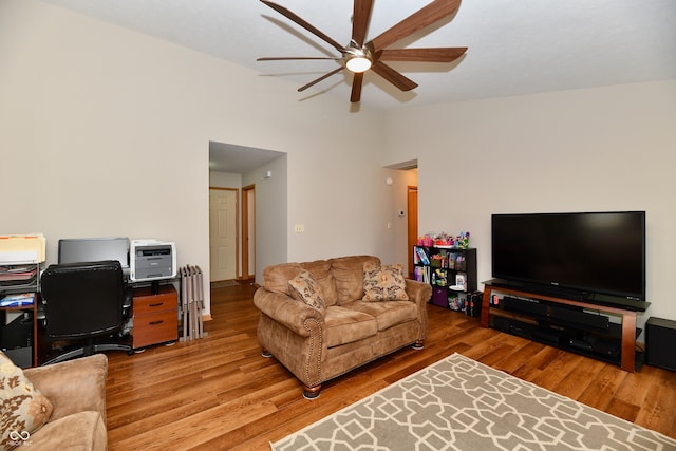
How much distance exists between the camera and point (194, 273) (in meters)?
3.41

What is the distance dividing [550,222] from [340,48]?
118 inches

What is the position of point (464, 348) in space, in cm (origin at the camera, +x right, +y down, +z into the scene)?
(134, 130, 310)

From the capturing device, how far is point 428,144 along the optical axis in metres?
4.96

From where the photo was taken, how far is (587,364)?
9.03ft

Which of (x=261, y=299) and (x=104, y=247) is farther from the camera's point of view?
(x=104, y=247)

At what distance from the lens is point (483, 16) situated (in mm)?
2484

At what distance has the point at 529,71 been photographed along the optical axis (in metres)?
3.21

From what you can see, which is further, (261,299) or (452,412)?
(261,299)

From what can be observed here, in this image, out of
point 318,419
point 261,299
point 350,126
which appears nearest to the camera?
point 318,419

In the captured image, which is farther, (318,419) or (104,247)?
(104,247)

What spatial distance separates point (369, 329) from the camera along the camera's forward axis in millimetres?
2527

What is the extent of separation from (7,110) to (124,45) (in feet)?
4.20

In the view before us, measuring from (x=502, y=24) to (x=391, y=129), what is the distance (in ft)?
10.2

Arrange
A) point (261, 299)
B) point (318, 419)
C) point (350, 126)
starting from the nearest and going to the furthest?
point (318, 419) → point (261, 299) → point (350, 126)

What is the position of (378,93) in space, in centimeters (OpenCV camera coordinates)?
(64, -208, 461)

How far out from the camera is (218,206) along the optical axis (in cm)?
621

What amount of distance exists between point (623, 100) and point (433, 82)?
2.01 meters

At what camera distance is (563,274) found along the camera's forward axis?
3.27m

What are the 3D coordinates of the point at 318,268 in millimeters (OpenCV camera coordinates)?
(-209, 464, 3125)

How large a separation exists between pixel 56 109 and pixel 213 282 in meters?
3.95

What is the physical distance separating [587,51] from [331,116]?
3.32 m

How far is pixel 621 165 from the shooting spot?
314cm
